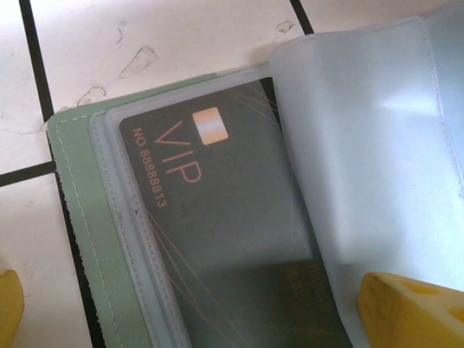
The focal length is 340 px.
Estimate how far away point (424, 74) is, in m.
0.11
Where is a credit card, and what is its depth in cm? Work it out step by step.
Pixel: (209, 157)
Edges: (164, 263), (306, 217)
Span in the image = sqrt((306 - 164)^2 + (263 - 217)^2) = 149 px
True span: about 4.5 cm
Depth = focal length * true span / span in the image = 340 * 4.5 / 149 = 10.3 cm
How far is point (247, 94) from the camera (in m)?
0.11
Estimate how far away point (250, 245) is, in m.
0.10
